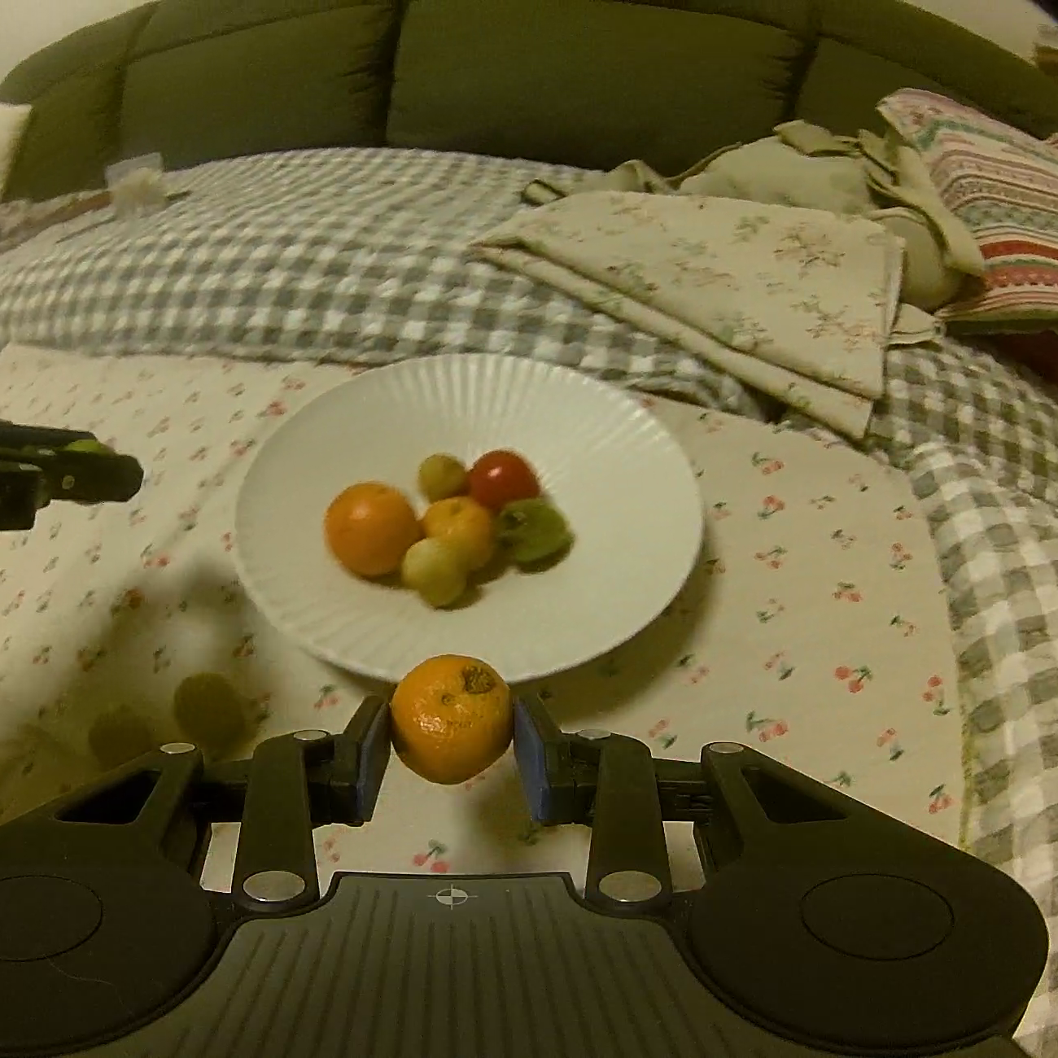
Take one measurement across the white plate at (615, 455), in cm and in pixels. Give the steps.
Actual size ~ 20.6 cm
Edges: (235, 513), (705, 522)
Apparent size = sqrt((705 - 235)**2 + (522 - 513)**2) = 470 px
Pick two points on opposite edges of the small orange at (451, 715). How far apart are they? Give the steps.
Actual size ~ 2.9 cm
Edges: (449, 785), (453, 655)
Apparent size = sqrt((453 - 449)**2 + (785 - 655)**2) = 130 px
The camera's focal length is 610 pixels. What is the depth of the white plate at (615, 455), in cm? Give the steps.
Distance = focal length * actual size / apparent size = 610 * 20.6 / 470 = 26.7 cm
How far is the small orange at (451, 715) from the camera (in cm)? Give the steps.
Distance = focal length * actual size / apparent size = 610 * 2.9 / 130 = 13.6 cm
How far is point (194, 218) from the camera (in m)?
0.498
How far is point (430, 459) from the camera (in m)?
0.294
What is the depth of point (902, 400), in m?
0.310
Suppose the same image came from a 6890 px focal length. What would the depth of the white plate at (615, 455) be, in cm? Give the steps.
Distance = focal length * actual size / apparent size = 6890 * 20.6 / 470 = 302.0 cm
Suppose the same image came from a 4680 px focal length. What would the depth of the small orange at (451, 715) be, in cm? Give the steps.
Distance = focal length * actual size / apparent size = 4680 * 2.9 / 130 = 104.4 cm
